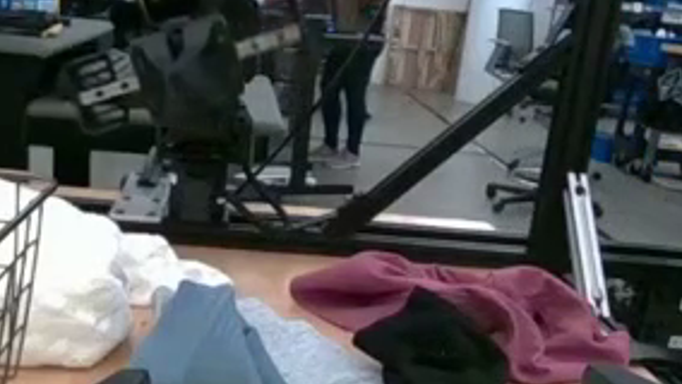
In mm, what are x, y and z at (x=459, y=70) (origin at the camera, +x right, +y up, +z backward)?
(834, 853, -5713)

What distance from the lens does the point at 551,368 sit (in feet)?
1.828

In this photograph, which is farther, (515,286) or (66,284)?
(515,286)

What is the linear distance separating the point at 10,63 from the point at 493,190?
3942 mm

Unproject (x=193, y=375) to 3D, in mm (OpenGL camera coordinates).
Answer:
(-76, -94, -387)

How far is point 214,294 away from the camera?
0.412 metres

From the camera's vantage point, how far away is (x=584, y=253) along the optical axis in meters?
0.745

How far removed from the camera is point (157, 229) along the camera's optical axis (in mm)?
743

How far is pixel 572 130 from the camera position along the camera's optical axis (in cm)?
77.8

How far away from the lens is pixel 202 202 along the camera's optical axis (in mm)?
766

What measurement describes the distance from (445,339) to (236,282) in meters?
0.225

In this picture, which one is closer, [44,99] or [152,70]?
[152,70]

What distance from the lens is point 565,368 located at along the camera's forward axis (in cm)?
56.5

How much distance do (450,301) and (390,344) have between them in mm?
70

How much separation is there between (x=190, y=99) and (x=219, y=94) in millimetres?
23

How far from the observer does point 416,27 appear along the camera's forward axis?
563.6cm

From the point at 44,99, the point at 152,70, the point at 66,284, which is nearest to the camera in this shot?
the point at 66,284

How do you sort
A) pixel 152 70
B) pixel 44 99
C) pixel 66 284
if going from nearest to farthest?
pixel 66 284, pixel 152 70, pixel 44 99

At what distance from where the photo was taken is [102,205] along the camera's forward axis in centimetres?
79.4

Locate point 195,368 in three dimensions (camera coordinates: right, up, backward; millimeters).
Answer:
(-75, -90, -388)

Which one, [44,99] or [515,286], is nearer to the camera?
[515,286]

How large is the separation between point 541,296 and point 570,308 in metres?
0.024

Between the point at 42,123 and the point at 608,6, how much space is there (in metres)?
0.719
